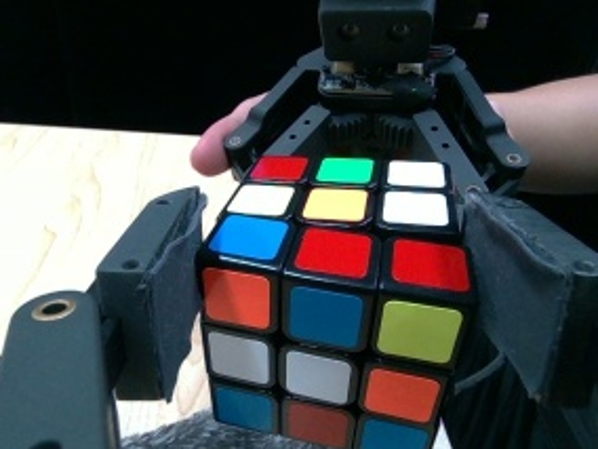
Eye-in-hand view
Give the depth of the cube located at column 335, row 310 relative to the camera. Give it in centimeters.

10.8 cm.

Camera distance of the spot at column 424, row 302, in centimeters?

10.3 cm.

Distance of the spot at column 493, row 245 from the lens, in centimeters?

8.8 cm.

